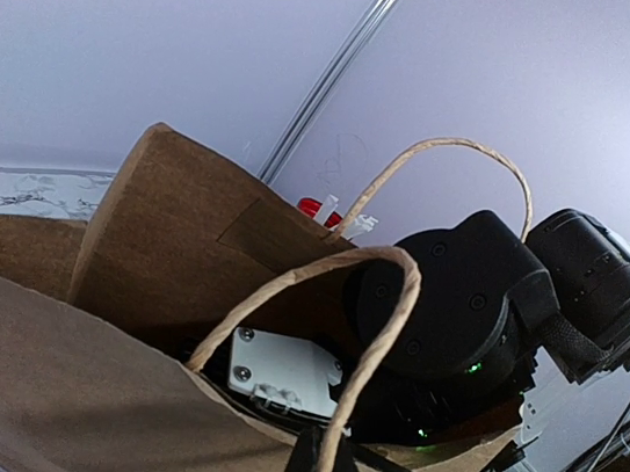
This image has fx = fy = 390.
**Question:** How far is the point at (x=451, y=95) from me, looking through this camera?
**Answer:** 0.741 metres.

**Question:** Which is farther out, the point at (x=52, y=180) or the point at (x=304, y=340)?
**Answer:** The point at (x=52, y=180).

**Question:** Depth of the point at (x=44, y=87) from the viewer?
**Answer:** 0.471 metres.

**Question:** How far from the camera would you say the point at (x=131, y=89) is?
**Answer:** 0.588 metres.

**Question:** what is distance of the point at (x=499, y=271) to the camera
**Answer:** 0.124 metres.

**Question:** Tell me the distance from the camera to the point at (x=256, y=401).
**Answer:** 0.167 metres.

